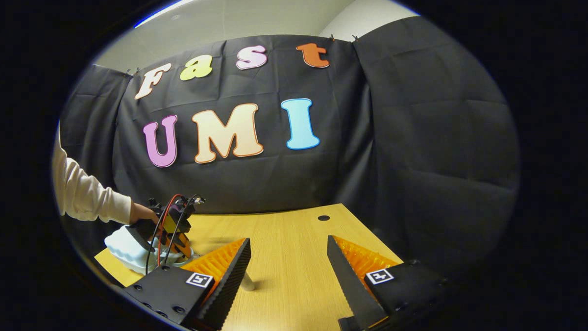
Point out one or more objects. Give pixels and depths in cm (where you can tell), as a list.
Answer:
- suitcase (123, 249)
- table (359, 235): 51.4 cm
- white sleeve (86, 198)

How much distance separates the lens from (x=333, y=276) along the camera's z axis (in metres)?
0.320

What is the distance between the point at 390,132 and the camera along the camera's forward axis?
0.811 meters

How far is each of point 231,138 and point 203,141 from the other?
0.159 metres

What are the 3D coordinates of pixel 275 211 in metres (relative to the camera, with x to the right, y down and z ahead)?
(-0.100, 0.284, 0.831)

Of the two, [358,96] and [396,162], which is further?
[358,96]

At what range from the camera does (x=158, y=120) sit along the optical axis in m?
0.675

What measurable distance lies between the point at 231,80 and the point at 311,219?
39.89 inches

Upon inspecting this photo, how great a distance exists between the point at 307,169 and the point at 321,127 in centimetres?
27.9

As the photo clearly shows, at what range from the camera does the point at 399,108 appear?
709 millimetres

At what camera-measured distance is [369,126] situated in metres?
0.921

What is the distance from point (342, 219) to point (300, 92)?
2.671ft

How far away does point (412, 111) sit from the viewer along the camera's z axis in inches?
24.75

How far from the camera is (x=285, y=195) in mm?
831

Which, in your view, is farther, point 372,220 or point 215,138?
point 372,220

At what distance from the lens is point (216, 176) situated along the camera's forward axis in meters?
0.759

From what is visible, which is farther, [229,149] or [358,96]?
[358,96]

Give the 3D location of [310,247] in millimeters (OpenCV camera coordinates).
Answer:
(64, 329, 490)
